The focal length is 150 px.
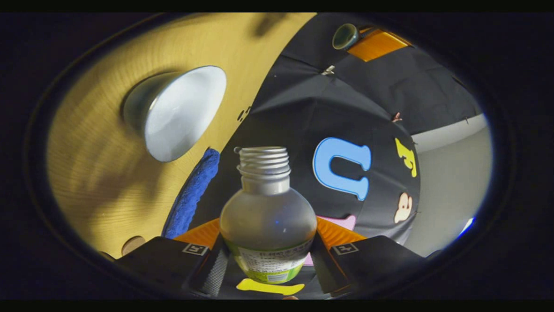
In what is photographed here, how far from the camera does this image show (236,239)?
8.1cm

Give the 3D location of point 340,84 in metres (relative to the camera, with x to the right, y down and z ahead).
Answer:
(0.320, -0.405, 0.642)

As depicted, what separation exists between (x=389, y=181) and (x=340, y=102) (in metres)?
0.475

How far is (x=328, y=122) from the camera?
2.011 ft

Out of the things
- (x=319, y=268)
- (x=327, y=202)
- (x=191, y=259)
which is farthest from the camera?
(x=327, y=202)

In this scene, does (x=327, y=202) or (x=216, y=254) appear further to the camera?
(x=327, y=202)

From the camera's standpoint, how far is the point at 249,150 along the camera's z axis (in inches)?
3.64

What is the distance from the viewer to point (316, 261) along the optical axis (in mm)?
85

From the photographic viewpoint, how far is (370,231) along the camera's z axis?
48.5 cm

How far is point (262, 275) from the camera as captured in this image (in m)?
0.085

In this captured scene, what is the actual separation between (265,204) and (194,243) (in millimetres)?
54

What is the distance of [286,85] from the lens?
0.583 metres

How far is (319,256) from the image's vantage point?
0.081m

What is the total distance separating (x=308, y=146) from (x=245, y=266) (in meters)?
0.541

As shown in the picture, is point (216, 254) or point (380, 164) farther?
point (380, 164)

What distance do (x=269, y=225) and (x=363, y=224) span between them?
62.0cm

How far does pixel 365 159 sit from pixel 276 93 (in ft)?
1.588

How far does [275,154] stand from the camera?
91 mm

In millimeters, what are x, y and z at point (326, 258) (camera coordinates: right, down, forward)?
(32, 68, 70)

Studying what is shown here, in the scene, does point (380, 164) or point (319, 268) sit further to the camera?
point (380, 164)

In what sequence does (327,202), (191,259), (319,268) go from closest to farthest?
(191,259) < (319,268) < (327,202)

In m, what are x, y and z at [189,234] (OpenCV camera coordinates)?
(-0.064, 0.065, 0.085)

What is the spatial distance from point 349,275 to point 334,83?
2.601 feet
